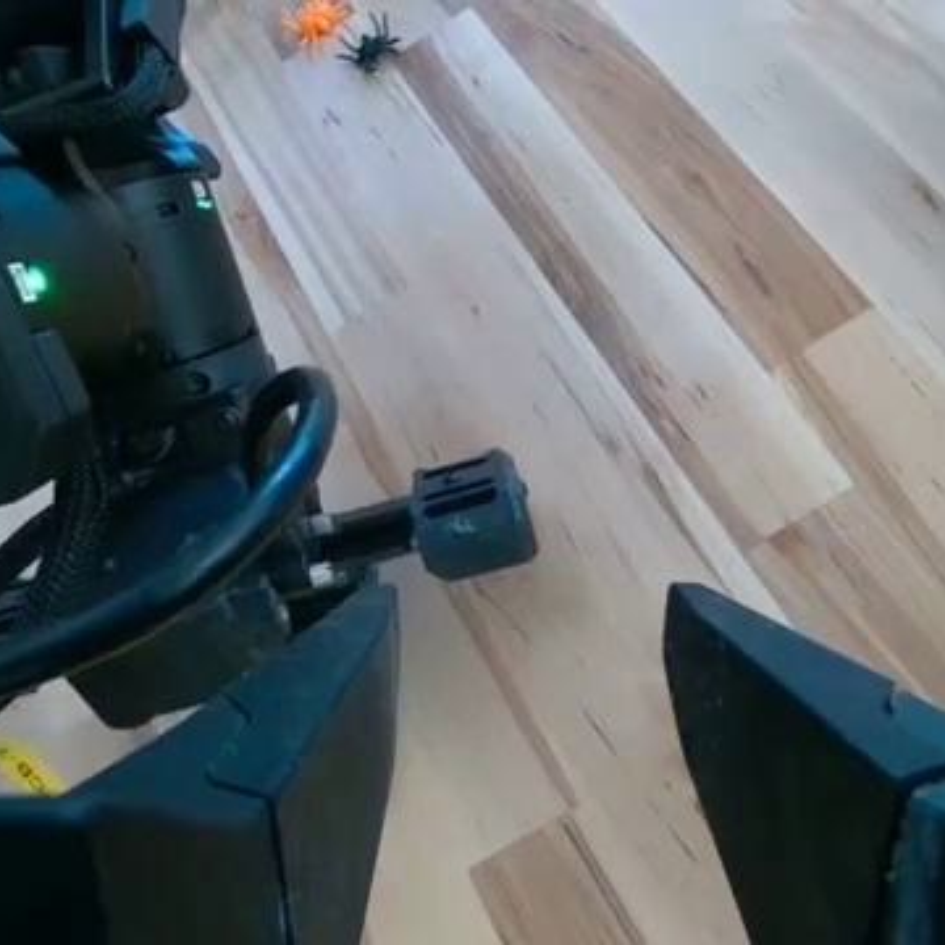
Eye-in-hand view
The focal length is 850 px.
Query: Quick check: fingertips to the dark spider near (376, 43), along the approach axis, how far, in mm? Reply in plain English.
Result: 354 millimeters or so.
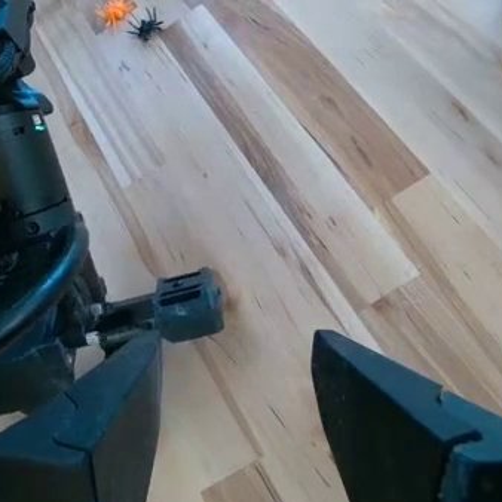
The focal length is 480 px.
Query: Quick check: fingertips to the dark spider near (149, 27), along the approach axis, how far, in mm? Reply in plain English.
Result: 352 millimeters or so.
